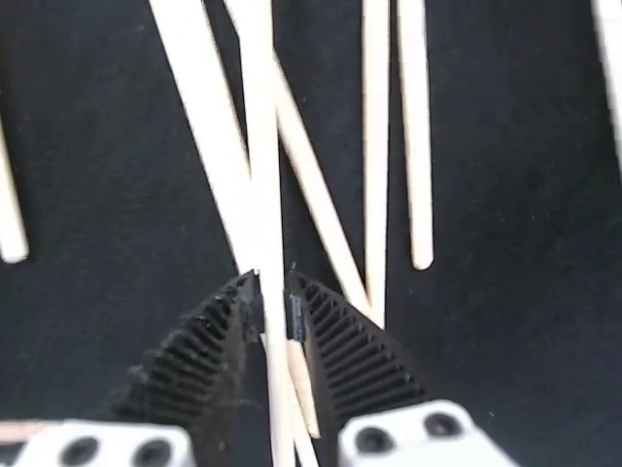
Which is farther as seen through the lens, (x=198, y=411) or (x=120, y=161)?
(x=120, y=161)

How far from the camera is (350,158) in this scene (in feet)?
0.413

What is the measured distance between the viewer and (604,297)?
14.9cm

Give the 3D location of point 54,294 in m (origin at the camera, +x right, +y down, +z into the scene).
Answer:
(-0.078, 0.017, 0.127)

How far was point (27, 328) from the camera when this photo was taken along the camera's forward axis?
0.423 feet

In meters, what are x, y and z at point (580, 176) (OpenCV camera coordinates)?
(0.078, -0.018, 0.135)

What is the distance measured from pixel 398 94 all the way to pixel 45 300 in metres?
0.117

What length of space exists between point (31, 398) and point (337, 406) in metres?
0.107

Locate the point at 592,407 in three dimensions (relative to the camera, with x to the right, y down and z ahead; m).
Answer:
(0.099, 0.064, 0.162)

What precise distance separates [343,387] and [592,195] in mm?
102

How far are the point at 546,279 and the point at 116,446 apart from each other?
131 millimetres

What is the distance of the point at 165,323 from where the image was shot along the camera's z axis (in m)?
0.133

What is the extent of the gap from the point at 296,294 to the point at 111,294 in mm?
56

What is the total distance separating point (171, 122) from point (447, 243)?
3.47 inches

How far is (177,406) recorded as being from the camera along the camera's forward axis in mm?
84

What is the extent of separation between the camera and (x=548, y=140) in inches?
5.10

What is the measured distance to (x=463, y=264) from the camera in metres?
0.140

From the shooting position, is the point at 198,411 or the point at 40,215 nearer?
the point at 198,411

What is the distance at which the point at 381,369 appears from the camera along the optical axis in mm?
94

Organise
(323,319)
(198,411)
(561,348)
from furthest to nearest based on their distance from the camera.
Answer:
(561,348) > (323,319) > (198,411)

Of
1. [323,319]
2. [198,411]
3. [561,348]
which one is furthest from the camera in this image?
[561,348]

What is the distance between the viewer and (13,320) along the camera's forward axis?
128mm
